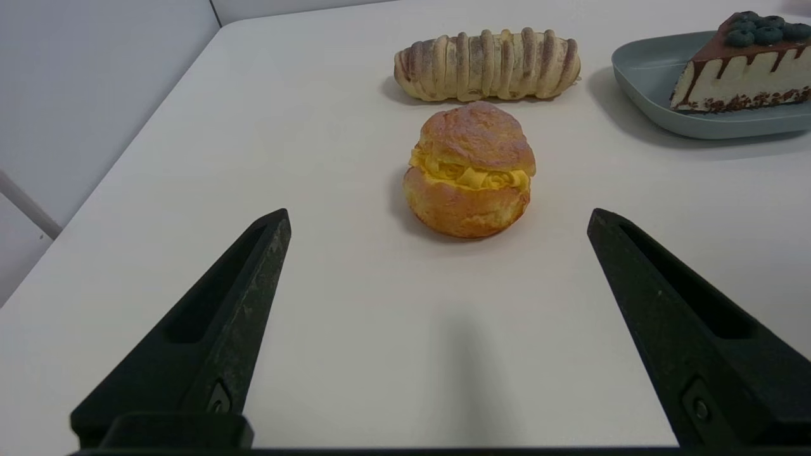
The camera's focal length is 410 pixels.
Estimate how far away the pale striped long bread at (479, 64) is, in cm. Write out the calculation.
Actual size ≈ 14.7 cm
Edge pixels: (394, 67), (580, 61)
Size in the image = √((580 − 394)² + (67 − 61)²) = 186 px
Distance = focal length × actual size / size in the image = 410 × 14.7 / 186 = 32.4 cm
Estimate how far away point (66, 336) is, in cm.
21.8
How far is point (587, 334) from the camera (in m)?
0.186
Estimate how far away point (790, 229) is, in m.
0.215
